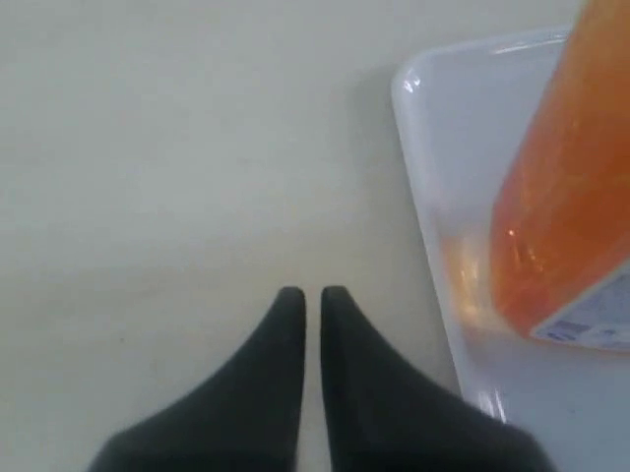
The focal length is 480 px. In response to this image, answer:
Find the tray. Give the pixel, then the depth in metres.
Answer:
[434,197], 0.266 metres

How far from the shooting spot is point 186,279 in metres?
0.259

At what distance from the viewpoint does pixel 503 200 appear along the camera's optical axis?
25.1 cm

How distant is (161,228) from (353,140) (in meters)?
0.123

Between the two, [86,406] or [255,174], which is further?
[255,174]

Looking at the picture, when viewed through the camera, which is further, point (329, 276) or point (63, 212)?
point (63, 212)

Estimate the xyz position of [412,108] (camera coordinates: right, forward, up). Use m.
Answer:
(0.060, 0.294, 0.064)

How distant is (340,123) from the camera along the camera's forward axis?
0.970ft

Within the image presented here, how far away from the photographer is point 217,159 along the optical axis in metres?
0.292

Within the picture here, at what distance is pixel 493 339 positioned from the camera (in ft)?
0.754

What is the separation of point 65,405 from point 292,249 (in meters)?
0.133

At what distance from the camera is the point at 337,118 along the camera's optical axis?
29.7 centimetres

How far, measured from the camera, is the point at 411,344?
0.232 m

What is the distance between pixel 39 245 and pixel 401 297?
0.204 m

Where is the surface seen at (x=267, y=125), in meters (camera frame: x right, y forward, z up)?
(-0.028, 0.300, 0.055)

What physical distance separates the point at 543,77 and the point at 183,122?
22.0 centimetres

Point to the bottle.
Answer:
(570, 197)

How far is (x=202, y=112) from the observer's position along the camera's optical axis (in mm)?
310

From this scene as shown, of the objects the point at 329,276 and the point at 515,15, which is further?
the point at 515,15
